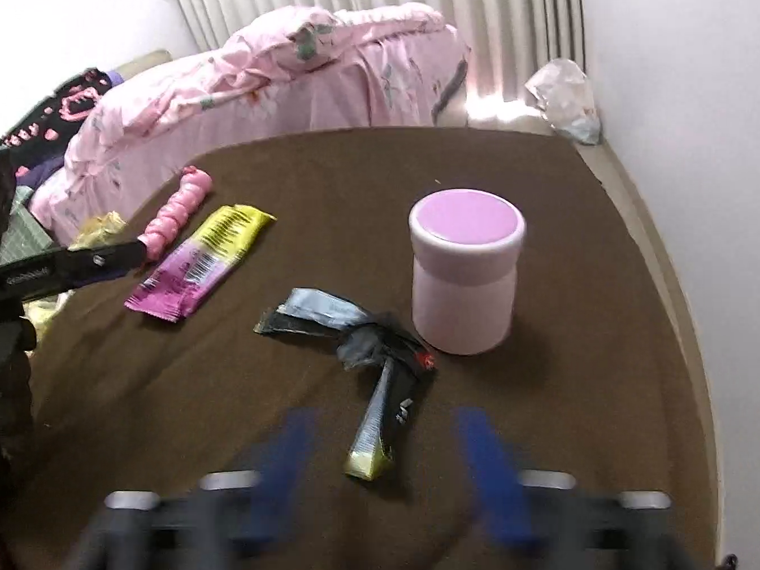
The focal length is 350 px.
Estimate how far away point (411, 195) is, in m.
0.28
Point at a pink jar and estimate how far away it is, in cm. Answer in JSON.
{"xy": [466, 274], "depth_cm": 13.6}
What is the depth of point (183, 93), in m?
0.52
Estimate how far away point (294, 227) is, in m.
0.27
